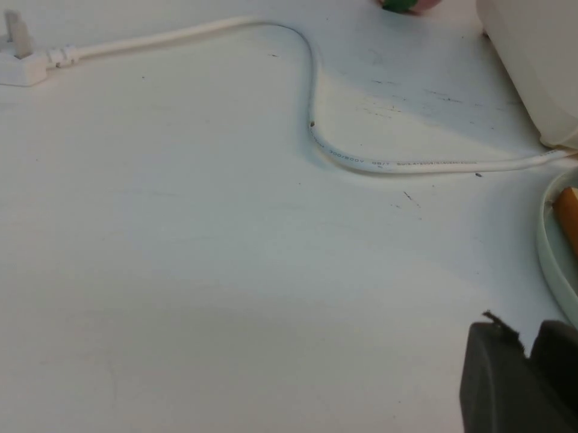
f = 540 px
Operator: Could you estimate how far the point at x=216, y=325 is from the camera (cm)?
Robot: 22.2
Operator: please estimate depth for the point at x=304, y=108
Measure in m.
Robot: 0.353
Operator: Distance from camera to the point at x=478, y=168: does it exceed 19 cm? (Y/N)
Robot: Y.
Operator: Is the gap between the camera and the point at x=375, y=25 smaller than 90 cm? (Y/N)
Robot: Y.
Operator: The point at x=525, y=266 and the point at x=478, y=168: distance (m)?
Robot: 0.081
